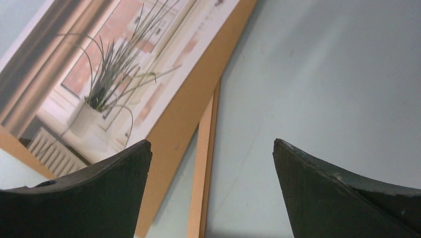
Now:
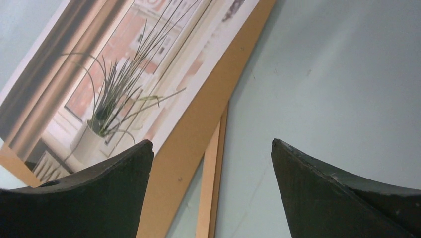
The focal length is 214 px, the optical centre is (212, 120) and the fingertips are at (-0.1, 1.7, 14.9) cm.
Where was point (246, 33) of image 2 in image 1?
[237, 16]
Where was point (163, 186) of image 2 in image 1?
[160, 155]
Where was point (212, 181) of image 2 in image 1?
[206, 147]
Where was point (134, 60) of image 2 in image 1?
[132, 40]
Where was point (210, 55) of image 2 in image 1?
[204, 35]
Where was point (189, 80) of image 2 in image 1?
[184, 58]
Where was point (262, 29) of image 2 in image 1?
[251, 13]
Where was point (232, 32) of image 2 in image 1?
[224, 15]
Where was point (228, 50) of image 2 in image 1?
[221, 31]
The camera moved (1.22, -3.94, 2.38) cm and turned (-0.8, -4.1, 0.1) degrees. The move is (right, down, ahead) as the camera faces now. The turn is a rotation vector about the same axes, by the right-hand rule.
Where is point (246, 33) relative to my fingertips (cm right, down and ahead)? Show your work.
Same point in image 1: (237, 16)
Lens distortion: small
With the camera's turn undone = (237, 16) rotated by (0.8, 4.1, -0.1) degrees = (253, 11)
Parallax in y = 11 - 33 = -22 px
Pixels from centre = 11 - 120 = -109 px
Depth = (focal length * move down - pixels from centre * move ahead) / parallax = (214 * (-3.94) - (-109) * 2.38) / (-22) = (-843.16 - (-259.42)) / (-22) = -583.74 / (-22) = 26.5 cm
Right of the camera = (x - centre x) * depth / focal length = (246 - 212) * 26.5 / 214 = 4.2 cm
Down from the camera = (y - centre y) * depth / focal length = (33 - 120) * 26.5 / 214 = -10.8 cm
From the fingertips = (right, down, depth) - fingertips = (4.2, -10.8, 26.5) - (-0.1, 1.7, 14.9) = (4.3, -12.5, 11.6) cm
Between the fingers? no
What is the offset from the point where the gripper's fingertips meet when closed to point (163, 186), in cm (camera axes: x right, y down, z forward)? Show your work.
Same point in image 1: (160, 155)
Lens distortion: small
With the camera's turn undone = (160, 155) rotated by (0.8, 4.1, -0.1) degrees = (176, 152)
Parallax in y = 152 - 186 = -34 px
Pixels from centre = 152 - 120 = 32 px
Depth = (focal length * move down - pixels from centre * move ahead) / parallax = (214 * (-3.94) - 32 * 2.38) / (-34) = (-843.16 - 76.16) / (-34) = -919.32 / (-34) = 27.0 cm
Right of the camera ~ -6.2 cm
Down from the camera ~ 8.5 cm
From the fingertips = (right, down, depth) - fingertips = (-6.2, 8.5, 27.0) - (-0.1, 1.7, 14.9) = (-6.1, 6.8, 12.1) cm
Between the fingers? no
